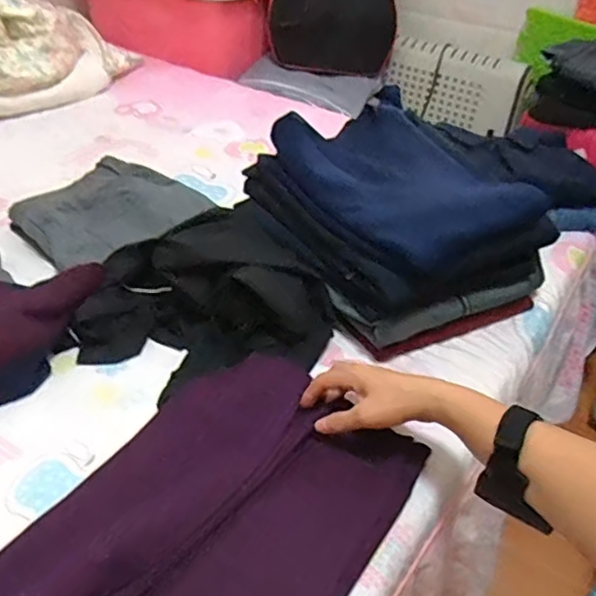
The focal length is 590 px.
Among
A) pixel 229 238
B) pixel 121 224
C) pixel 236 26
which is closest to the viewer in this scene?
pixel 229 238

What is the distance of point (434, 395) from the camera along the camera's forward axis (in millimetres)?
507

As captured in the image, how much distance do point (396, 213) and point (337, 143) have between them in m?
0.19

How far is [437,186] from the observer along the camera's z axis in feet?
2.42

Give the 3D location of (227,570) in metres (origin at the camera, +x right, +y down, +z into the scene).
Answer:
(-0.056, 0.218, 0.475)

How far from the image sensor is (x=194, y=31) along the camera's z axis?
162.2 cm

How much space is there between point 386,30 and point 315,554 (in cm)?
147.5

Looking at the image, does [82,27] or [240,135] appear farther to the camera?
[82,27]

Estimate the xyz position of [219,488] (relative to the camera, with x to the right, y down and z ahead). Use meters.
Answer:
(-0.071, 0.171, 0.535)

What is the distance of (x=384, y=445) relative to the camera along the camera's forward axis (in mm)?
576

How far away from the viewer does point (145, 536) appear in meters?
0.50

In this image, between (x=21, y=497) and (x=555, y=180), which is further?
(x=555, y=180)

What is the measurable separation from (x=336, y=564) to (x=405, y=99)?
1.40 m

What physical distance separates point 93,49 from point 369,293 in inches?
42.10

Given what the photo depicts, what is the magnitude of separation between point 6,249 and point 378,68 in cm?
116.9

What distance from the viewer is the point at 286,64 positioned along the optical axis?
1650 millimetres

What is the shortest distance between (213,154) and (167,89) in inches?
14.74

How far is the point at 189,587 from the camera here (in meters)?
0.47

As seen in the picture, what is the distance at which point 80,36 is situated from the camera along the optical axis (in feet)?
4.49

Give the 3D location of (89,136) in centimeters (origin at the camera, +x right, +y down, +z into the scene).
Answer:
(-42.3, -32.6, 120.3)

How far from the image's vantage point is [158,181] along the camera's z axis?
918mm

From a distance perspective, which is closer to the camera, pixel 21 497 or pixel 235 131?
pixel 21 497

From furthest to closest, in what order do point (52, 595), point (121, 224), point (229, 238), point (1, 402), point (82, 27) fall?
point (82, 27)
point (121, 224)
point (229, 238)
point (1, 402)
point (52, 595)
